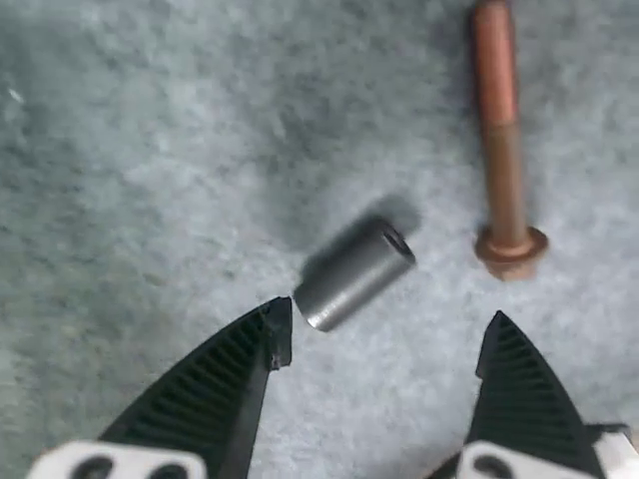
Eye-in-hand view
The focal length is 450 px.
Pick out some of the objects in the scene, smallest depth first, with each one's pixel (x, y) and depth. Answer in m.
dark metal cylinder: [376, 255], 0.123 m
rusty flange bolt: [509, 248], 0.131 m

